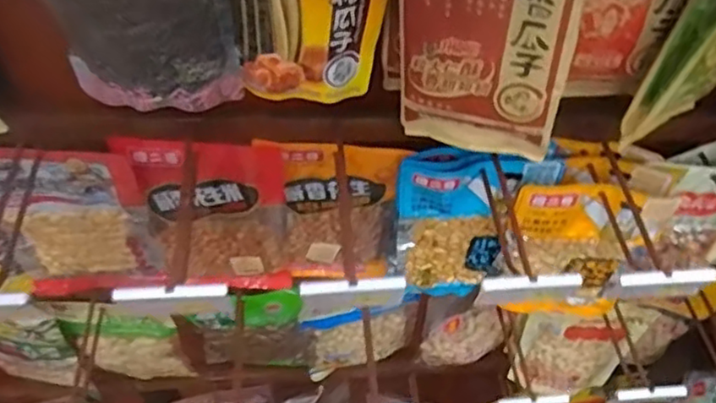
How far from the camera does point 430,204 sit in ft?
2.179

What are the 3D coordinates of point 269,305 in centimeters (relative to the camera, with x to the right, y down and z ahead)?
(-11.5, 13.8, 83.6)

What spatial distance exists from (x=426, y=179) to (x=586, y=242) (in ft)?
0.623

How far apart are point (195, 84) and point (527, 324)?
56.7 centimetres

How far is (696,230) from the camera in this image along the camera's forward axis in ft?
2.323

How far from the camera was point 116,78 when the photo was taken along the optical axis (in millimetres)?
543

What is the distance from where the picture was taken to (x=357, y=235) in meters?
0.738

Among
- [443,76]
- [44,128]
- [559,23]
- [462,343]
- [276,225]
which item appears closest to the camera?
[559,23]

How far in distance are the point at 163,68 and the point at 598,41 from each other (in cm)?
35.2

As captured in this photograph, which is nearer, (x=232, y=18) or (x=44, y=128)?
(x=232, y=18)

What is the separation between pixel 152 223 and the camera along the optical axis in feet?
2.241

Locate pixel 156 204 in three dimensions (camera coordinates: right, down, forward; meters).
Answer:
(-0.205, 0.005, 0.673)

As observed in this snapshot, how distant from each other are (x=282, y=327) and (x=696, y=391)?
656mm

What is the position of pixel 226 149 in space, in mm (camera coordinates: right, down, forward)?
(-122, -46, 623)

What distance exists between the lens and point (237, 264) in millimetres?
745

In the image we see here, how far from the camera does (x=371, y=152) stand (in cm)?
64.2

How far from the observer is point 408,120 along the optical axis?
0.566 meters

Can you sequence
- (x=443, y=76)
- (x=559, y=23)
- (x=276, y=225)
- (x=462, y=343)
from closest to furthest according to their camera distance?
(x=559, y=23), (x=443, y=76), (x=276, y=225), (x=462, y=343)

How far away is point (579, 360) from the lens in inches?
35.74

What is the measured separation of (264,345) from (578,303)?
44.2 centimetres

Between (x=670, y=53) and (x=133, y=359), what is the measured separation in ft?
2.463

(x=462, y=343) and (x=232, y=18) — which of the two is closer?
(x=232, y=18)

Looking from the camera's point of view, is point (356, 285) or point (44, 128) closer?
point (356, 285)
